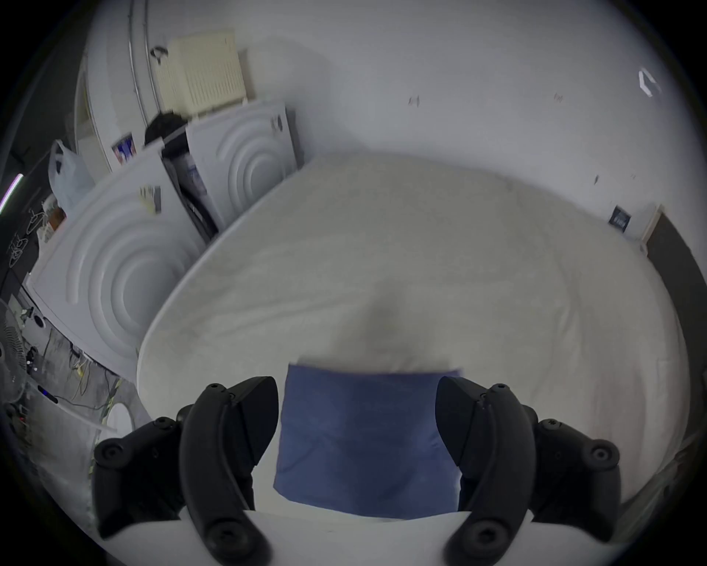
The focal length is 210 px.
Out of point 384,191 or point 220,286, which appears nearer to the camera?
point 220,286

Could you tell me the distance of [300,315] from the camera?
0.347 metres

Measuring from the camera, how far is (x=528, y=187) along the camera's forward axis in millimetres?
637

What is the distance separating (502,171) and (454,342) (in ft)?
3.028

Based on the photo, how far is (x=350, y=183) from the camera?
2.063ft

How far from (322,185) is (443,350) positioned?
0.604 metres

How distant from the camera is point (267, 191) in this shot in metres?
0.855

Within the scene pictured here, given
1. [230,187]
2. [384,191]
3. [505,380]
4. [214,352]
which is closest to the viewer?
[505,380]

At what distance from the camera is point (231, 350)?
1.030 ft

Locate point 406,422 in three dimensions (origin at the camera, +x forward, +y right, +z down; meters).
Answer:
(0.221, 0.066, 0.174)

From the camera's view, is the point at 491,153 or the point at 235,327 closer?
the point at 235,327

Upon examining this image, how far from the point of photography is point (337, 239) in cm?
45.8

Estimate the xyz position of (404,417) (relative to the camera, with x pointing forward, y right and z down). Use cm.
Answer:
(22.5, 6.4, 16.9)

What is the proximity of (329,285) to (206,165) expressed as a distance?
630mm

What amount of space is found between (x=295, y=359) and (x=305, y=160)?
1.203 meters

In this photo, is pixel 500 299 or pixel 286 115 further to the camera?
pixel 286 115

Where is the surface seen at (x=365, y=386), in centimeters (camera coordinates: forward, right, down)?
(25.7, 1.5, 13.6)

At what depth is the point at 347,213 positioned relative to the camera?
0.521 metres

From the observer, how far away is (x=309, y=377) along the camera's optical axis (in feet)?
0.869

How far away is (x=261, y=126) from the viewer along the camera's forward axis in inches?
26.70

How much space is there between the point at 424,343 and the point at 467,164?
36.07 inches

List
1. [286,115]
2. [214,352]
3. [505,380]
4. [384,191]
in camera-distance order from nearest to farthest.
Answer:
1. [505,380]
2. [214,352]
3. [384,191]
4. [286,115]

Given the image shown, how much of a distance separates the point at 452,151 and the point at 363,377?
100.2cm
